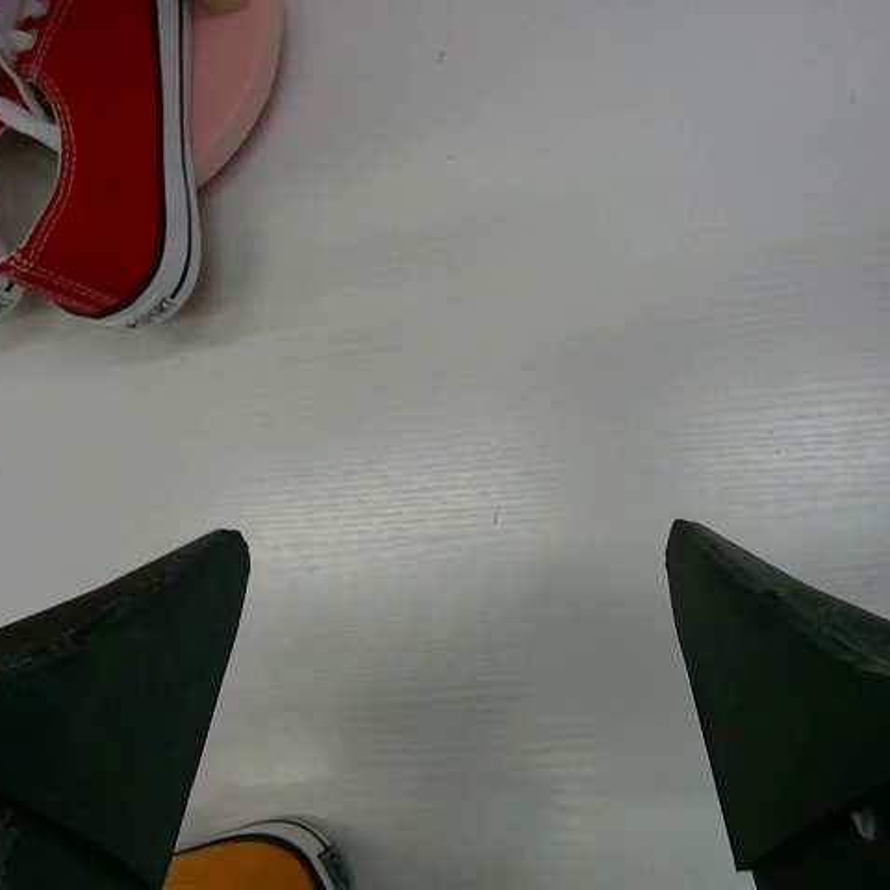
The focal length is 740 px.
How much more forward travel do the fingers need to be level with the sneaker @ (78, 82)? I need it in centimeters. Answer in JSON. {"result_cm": 21.0}
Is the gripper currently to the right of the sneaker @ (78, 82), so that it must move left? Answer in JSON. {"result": true}
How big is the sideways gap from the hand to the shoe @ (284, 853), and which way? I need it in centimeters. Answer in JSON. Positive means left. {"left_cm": 7.2}
